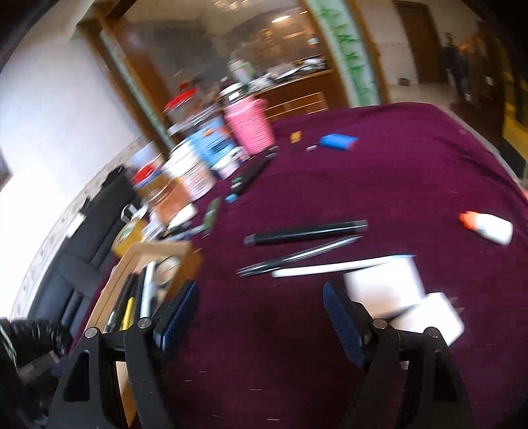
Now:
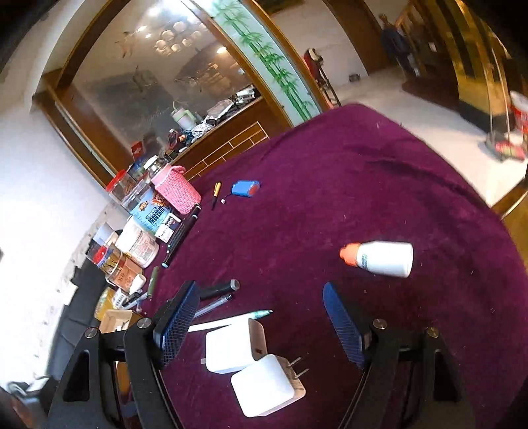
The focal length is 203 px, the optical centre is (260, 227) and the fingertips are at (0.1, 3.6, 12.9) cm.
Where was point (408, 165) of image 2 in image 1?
[492, 170]
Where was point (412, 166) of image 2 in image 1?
[495, 172]
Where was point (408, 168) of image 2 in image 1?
[491, 172]
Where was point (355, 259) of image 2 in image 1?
[473, 224]
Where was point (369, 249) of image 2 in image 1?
[486, 217]
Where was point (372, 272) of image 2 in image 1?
[484, 237]
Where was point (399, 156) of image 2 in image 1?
[483, 161]
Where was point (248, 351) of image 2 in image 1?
[414, 291]
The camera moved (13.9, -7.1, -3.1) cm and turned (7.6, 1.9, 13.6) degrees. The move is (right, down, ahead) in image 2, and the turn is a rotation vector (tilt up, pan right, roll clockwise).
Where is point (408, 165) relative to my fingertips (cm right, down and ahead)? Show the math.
In image 1: (492, 170)
Lens distortion: too large to triangulate
Depth by eye ≈ 20.0 cm
Right of the camera ≈ 18.9 cm
Down from the camera ≈ -7.9 cm
Offset = (right, down, depth) - fingertips = (18.9, -7.9, 20.0) - (0.1, 3.6, 12.9) = (18.8, -11.5, 7.1) cm
Between the fingers? no
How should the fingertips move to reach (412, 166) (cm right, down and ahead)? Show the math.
In image 1: (495, 172)
Lens distortion: too large to triangulate
Depth by eye ≈ 19.3 cm
Right of the camera ≈ 19.0 cm
Down from the camera ≈ -7.7 cm
Offset = (right, down, depth) - fingertips = (19.0, -7.7, 19.3) - (0.1, 3.6, 12.9) = (18.9, -11.3, 6.4) cm
Between the fingers? no
